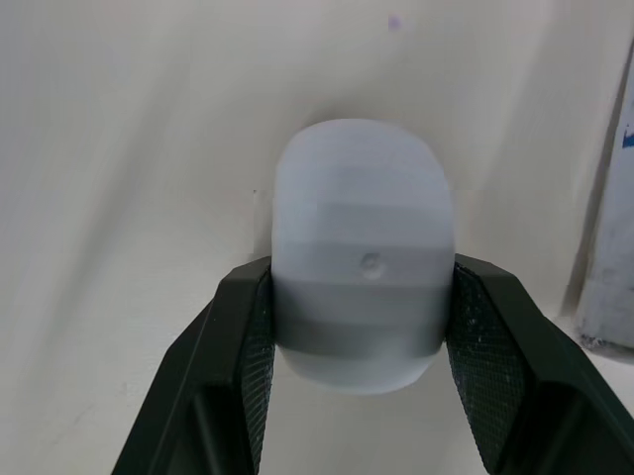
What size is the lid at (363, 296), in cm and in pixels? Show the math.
Physical size ~ 6.0 cm
Opposite edges: (363, 120), (363, 393)
Apparent size = 393 - 120 = 273 px
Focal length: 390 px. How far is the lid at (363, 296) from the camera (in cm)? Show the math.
Depth = focal length * physical size / apparent size = 390 * 6.0 / 273 = 8.6 cm
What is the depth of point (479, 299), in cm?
7.3
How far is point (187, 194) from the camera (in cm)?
10.2
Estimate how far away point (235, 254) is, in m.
0.103
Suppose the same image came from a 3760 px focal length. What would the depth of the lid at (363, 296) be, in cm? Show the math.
Depth = focal length * physical size / apparent size = 3760 * 6.0 / 273 = 82.6 cm
